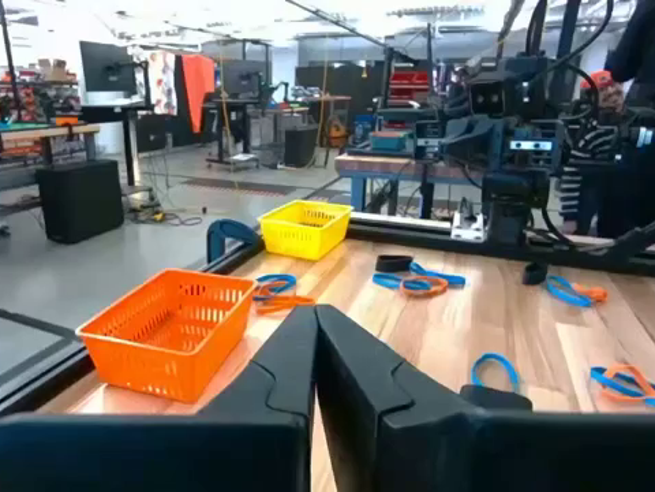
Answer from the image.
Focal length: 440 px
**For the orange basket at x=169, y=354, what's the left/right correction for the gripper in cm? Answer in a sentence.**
The arm's lateral step to align the jaws with the orange basket at x=169, y=354 is 9.6 centimetres to the left.

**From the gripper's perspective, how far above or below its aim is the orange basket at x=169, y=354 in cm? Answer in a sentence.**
On the wrist cam picture, the orange basket at x=169, y=354 is away from where the fingers aim, vertically, by 14.2 centimetres down.

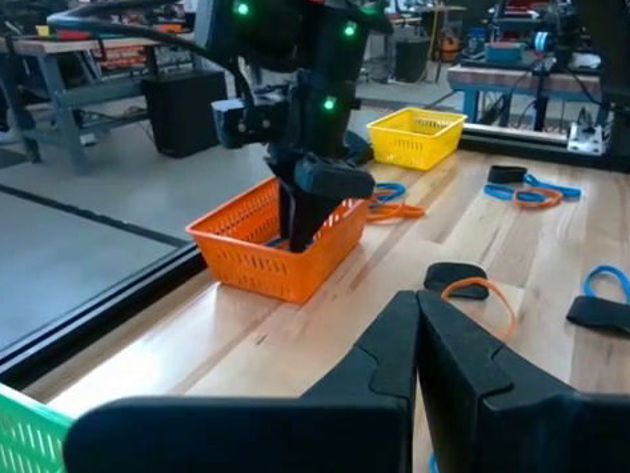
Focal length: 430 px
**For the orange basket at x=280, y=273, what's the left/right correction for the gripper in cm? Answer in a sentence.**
The arm's lateral step to align the jaws with the orange basket at x=280, y=273 is 8.8 centimetres to the left.

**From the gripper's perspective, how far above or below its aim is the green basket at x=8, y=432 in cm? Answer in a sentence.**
On the wrist cam picture, the green basket at x=8, y=432 is away from where the fingers aim, vertically, by 10.6 centimetres down.

